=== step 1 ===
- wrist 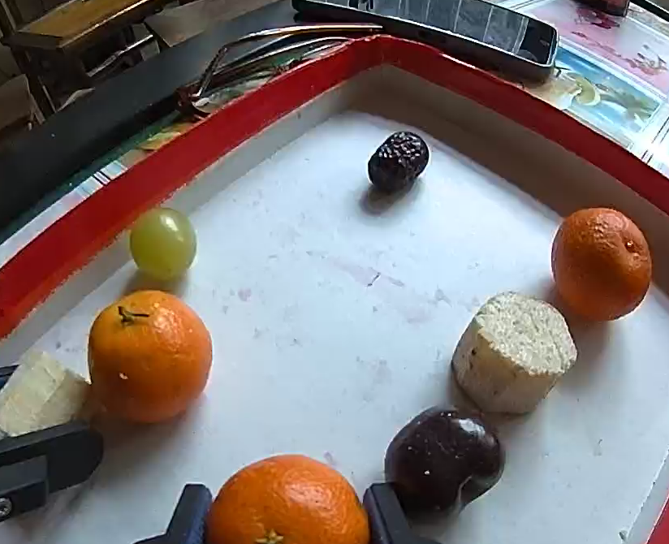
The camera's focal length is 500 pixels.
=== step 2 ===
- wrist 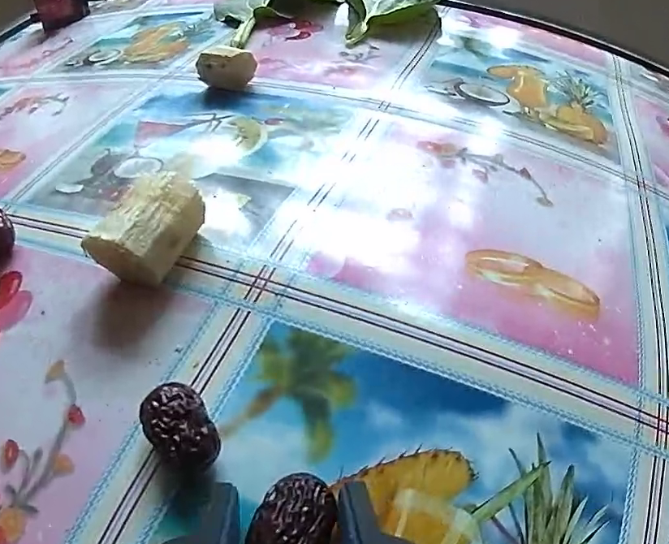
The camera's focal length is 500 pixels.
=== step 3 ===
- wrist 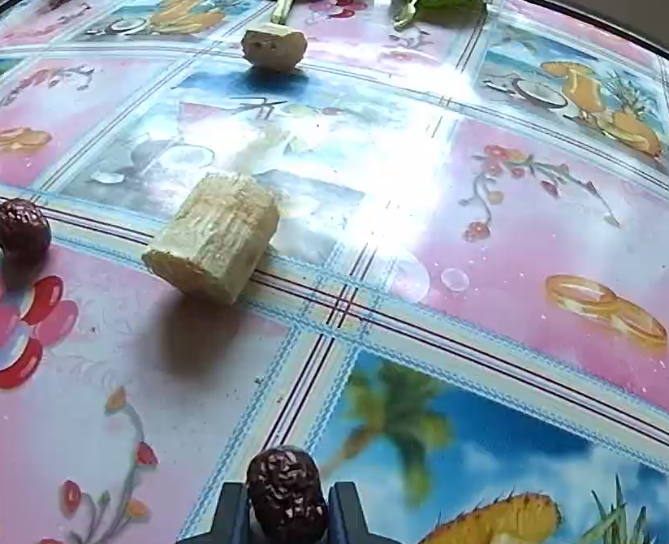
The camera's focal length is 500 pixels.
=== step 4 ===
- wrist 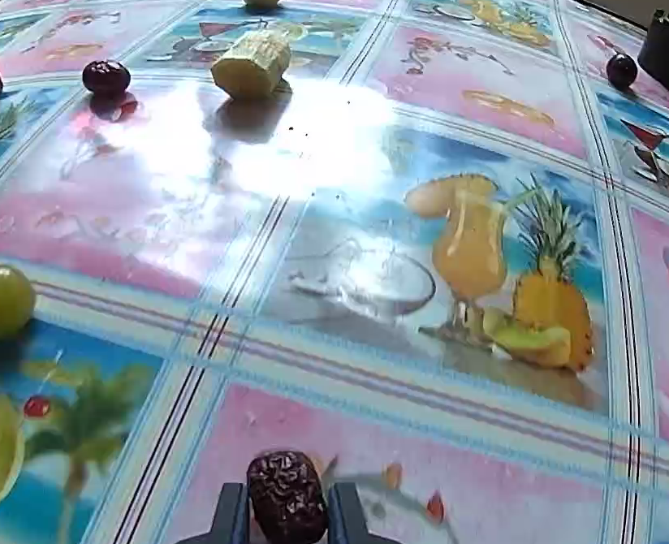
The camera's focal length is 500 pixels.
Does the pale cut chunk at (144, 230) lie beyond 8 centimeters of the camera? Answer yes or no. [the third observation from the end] yes
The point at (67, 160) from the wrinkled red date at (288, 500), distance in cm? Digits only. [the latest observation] 18.9
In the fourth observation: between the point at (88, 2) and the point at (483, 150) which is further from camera point at (88, 2)
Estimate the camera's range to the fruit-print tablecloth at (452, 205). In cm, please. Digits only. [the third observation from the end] 20.1
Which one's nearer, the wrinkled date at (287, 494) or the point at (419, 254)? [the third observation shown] wrinkled date at (287, 494)
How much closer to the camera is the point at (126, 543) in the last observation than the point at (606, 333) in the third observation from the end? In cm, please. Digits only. 4.9
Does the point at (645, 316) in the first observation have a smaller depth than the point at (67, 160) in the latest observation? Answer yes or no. yes
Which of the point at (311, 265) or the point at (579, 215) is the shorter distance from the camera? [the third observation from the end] point at (311, 265)
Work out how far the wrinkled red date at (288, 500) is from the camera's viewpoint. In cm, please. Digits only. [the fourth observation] 10.5
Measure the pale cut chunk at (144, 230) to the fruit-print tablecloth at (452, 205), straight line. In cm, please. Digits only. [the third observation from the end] 11.9
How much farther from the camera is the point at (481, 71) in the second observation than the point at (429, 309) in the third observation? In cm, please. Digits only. 14.4
